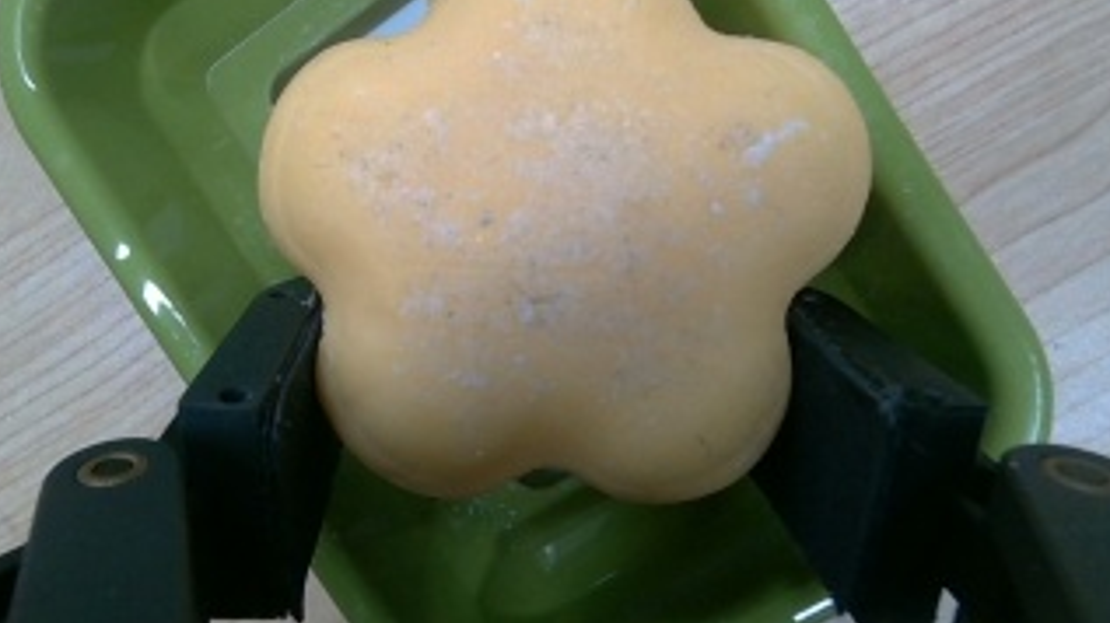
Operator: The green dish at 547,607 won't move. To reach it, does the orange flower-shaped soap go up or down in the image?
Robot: Down.
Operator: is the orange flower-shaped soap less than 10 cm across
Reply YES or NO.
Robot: YES.
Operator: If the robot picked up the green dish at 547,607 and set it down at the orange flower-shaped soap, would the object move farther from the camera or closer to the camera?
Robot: Closer.
